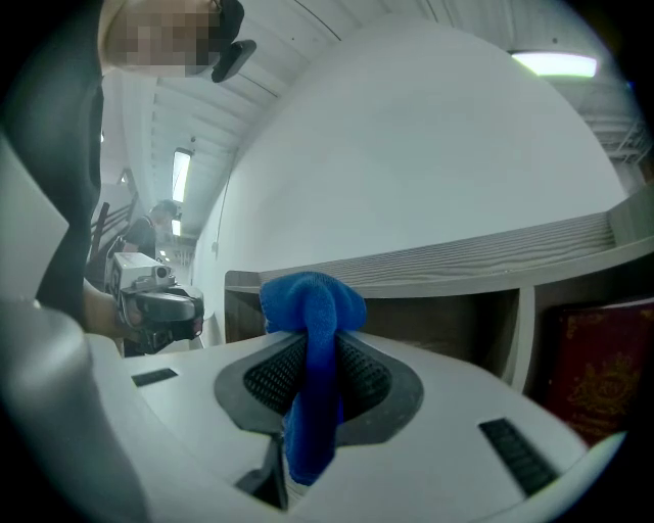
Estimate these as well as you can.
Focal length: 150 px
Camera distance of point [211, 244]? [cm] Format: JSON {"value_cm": 153.6}
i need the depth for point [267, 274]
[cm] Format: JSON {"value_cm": 50.9}
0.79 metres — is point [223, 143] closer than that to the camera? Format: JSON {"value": false}
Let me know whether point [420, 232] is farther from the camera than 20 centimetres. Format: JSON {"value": true}
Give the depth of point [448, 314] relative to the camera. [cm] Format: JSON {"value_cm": 18.2}
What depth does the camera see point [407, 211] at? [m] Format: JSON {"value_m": 0.262}
